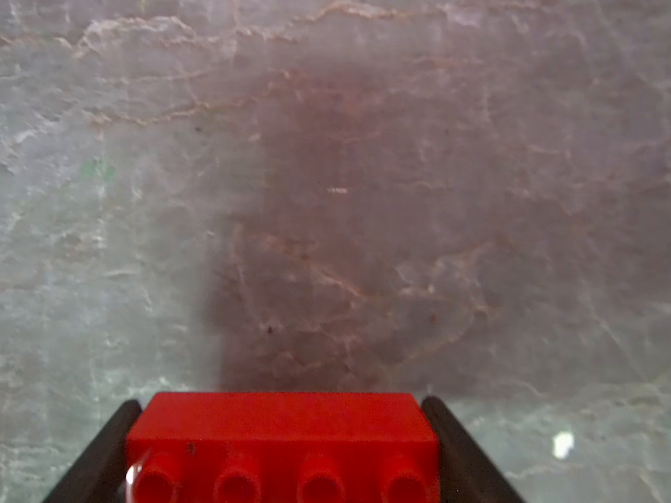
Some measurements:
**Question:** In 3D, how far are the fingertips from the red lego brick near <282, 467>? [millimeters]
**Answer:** 23 millimeters.

